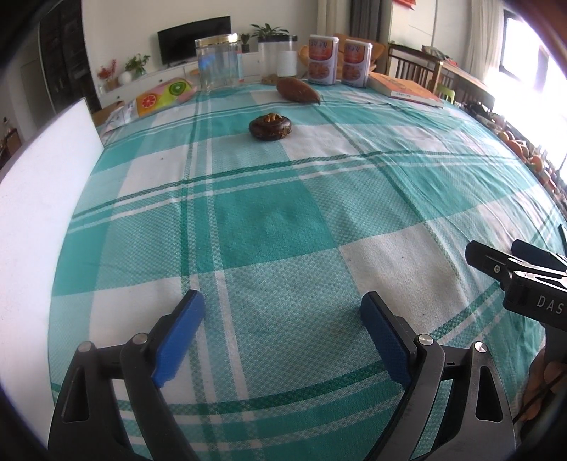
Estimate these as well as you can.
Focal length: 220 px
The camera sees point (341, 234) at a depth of 14.4 cm.
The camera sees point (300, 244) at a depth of 13.9 cm.
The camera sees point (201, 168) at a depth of 19.1 cm.
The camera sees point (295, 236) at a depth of 14.2 cm.
